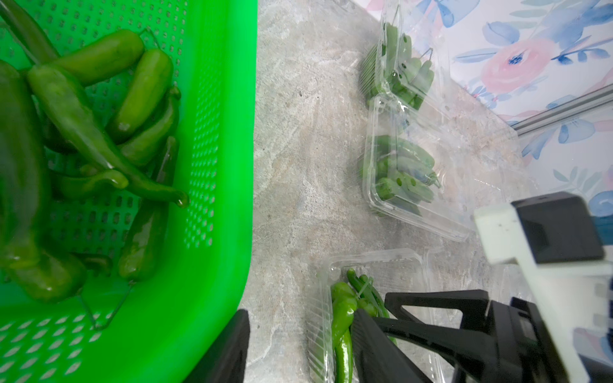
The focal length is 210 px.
Please report the distance between the lens and the back wall near [472, 32]. Use centimeters. Around 43.1 centimetres
what depth is pixel [533, 99] at
Use centimeters. Around 55.9 centimetres
Give the depth of pixel [142, 29] relative to the camera. Use centimeters. Around 19.1 centimetres
From where this photo was taken, how far away is pixel [106, 346]? Use centimeters. Around 10.4 centimetres
I wonder if pixel [458, 306] is further away from the camera than pixel [498, 58]. (Y/N) N
how far away is pixel [313, 108] from the camera in this shot
Use centimeters. Around 27.6 centimetres
Compute the depth of pixel [236, 46] in camera coordinates. Use centimeters. Around 13.0 centimetres
